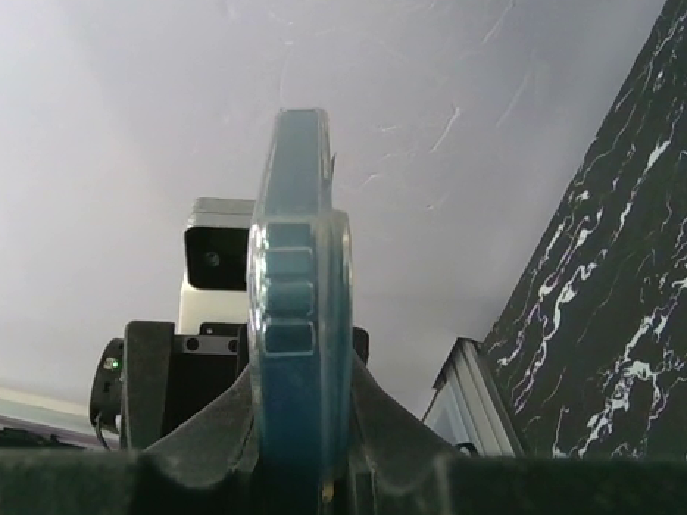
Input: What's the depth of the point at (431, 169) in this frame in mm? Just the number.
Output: 707
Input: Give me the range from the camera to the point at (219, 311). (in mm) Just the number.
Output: 290
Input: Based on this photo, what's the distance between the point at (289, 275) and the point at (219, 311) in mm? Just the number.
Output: 223
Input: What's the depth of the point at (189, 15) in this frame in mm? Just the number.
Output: 618
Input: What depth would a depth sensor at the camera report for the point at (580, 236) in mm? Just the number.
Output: 615
